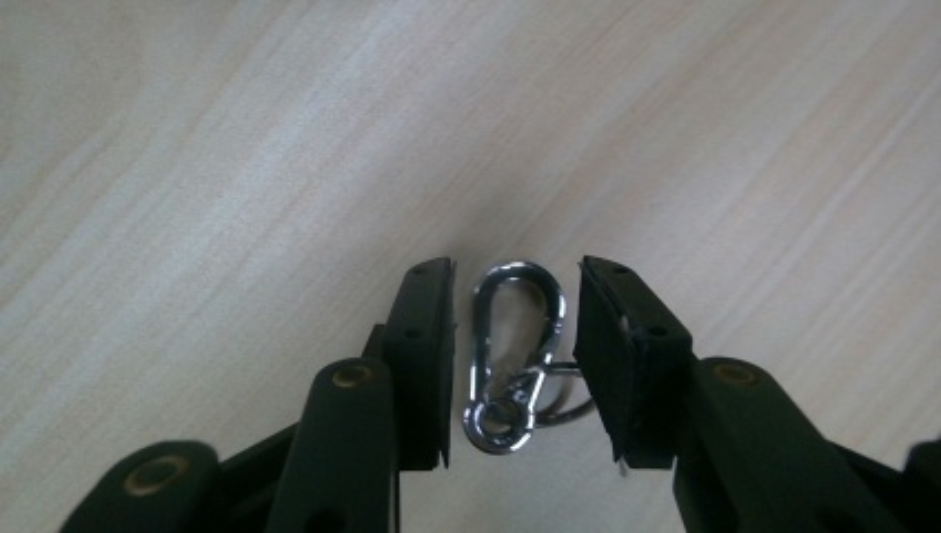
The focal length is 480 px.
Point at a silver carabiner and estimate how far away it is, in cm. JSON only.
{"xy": [500, 416], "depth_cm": 12.7}
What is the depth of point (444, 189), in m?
0.119
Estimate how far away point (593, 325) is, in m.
0.091
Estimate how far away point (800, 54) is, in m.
0.132
